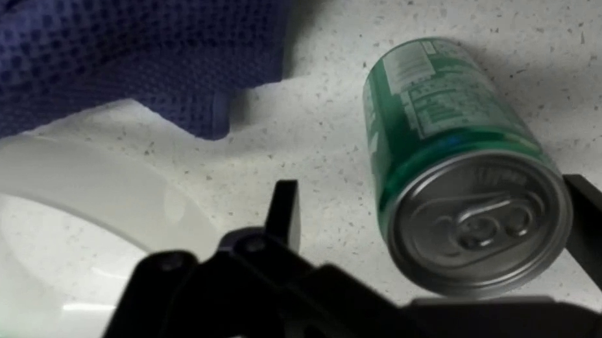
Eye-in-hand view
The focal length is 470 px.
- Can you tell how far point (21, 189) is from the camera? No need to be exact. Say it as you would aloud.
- Sixteen centimetres.
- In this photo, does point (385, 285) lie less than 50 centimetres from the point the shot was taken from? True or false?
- True.
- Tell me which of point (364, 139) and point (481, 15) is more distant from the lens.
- Point (364, 139).
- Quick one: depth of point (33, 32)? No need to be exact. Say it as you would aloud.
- Fifteen centimetres.
